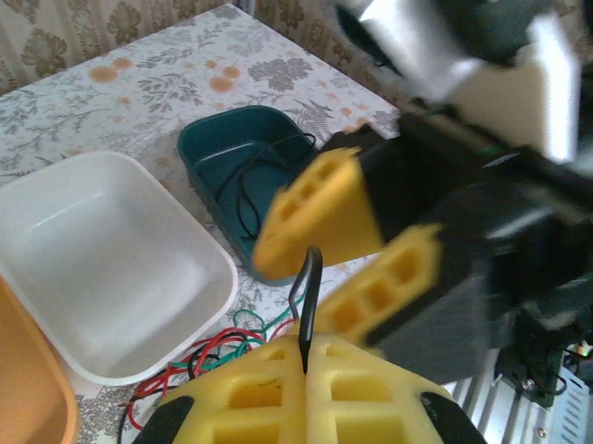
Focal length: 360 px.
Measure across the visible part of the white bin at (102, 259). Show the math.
Actual size ≈ 16.4 cm
Edges: (33, 316), (177, 201)
Size in pixels = sqrt((177 - 33)^2 + (316 - 201)^2) = 184 px
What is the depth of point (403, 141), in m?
0.14
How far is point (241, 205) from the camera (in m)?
0.48
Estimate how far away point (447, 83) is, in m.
0.09
